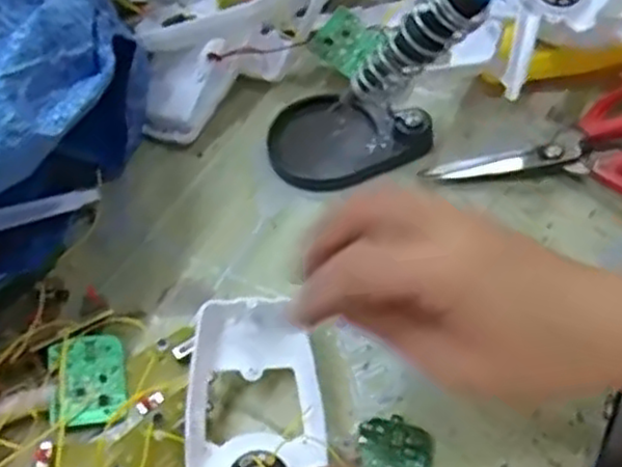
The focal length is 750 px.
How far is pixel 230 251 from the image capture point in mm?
416

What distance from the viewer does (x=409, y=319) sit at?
27.0 centimetres

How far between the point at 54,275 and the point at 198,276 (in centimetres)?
7.8

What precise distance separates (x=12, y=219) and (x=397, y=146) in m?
0.214

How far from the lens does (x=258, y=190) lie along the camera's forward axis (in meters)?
0.432

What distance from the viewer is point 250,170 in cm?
43.9

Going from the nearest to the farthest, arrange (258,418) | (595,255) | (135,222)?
1. (258,418)
2. (595,255)
3. (135,222)

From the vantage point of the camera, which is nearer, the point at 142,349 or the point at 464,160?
the point at 142,349

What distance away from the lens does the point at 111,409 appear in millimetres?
359

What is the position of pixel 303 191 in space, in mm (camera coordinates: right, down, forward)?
(-4, -24, 424)

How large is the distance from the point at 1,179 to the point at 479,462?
239 mm

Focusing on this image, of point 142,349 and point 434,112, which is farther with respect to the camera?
point 434,112

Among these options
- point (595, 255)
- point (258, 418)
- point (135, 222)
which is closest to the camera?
point (258, 418)

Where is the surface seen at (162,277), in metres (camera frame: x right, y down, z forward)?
(-0.079, 0.024, 0.406)

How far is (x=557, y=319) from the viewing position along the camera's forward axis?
0.854 ft

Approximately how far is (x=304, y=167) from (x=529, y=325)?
201 mm

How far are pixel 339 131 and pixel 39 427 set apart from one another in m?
0.228

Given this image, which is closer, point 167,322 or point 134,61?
point 167,322

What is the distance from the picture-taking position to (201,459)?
32.8cm

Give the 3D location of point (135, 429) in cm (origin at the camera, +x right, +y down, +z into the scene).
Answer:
(-7.9, 8.8, 34.1)

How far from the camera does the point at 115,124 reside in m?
0.437

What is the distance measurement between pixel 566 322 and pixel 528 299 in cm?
1.5

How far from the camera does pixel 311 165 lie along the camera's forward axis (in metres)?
0.432
